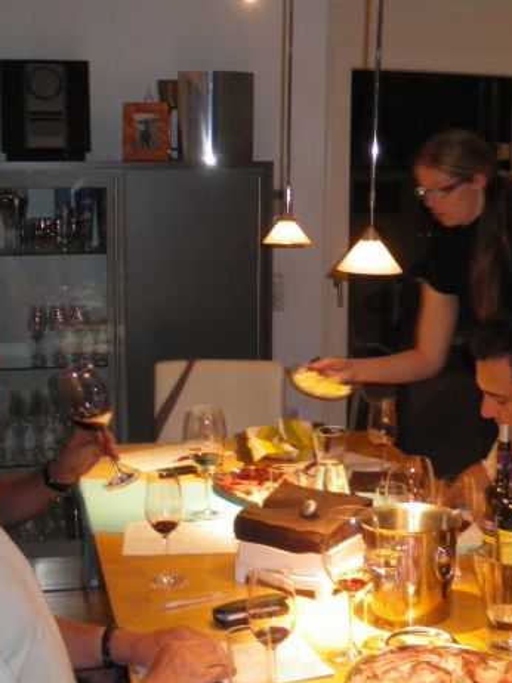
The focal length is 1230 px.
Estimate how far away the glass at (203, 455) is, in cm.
296.7
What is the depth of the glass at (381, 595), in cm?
213.5
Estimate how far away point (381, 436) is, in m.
3.29
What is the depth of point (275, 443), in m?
3.43
